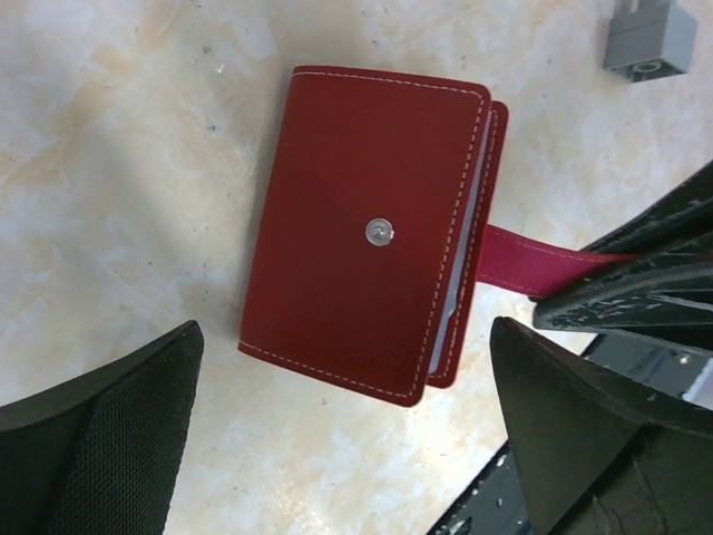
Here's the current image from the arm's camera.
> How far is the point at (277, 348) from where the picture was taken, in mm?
It's 166 millimetres away.
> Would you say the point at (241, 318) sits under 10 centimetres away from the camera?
No.
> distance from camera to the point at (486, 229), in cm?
Its depth is about 16.2 centimetres.
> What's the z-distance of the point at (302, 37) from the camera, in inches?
Approximately 7.1 inches.
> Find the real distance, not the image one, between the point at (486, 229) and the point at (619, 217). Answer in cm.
19.5 centimetres or so.
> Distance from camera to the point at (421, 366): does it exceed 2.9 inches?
Yes.
